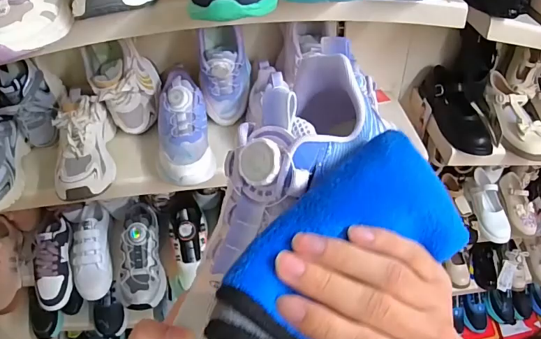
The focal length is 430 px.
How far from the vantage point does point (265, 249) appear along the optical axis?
8.31 inches

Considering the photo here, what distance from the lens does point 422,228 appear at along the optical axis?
0.765 feet

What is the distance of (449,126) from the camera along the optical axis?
0.772 meters

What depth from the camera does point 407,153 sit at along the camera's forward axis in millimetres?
235

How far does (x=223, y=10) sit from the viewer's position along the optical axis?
412mm

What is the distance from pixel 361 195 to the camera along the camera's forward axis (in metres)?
0.224

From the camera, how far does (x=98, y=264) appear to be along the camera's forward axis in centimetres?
82.9

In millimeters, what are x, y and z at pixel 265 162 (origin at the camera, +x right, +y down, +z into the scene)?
(-3, -4, 245)

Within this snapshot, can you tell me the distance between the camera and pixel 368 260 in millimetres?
206

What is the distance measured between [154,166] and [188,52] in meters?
0.246

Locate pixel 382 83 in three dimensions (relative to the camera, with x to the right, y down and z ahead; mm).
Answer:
(248, -192, 912)

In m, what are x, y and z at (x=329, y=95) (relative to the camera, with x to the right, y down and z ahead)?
(0.043, -0.053, 0.303)

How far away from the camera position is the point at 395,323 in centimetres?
20.0
